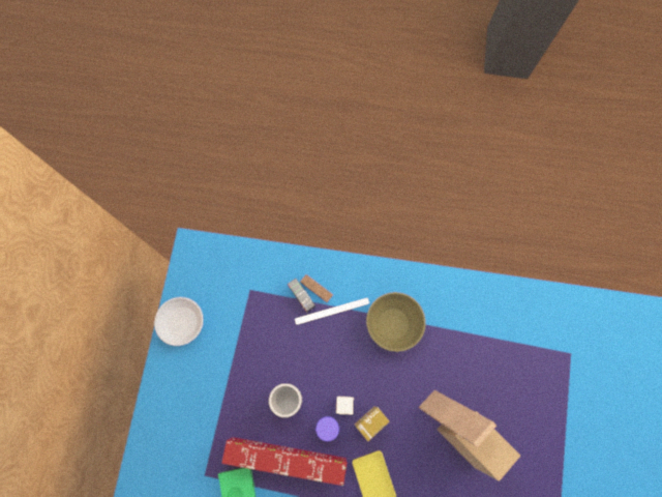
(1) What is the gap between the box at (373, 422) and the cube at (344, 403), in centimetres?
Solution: 1.7cm.
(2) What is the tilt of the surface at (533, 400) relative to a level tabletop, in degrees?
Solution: 0 deg.
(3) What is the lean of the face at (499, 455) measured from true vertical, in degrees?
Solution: 90 deg.
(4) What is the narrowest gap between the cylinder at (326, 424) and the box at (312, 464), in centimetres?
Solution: 2.3cm.
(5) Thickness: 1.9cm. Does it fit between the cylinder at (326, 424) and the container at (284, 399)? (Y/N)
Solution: Y.
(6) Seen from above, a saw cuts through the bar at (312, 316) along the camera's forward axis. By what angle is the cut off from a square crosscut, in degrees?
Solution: 16 deg.
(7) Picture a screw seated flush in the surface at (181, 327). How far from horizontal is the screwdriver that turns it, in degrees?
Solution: 90 deg.
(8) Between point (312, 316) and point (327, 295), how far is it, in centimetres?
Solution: 4.7cm.
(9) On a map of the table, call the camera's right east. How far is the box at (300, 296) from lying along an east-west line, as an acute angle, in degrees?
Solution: 55 deg.
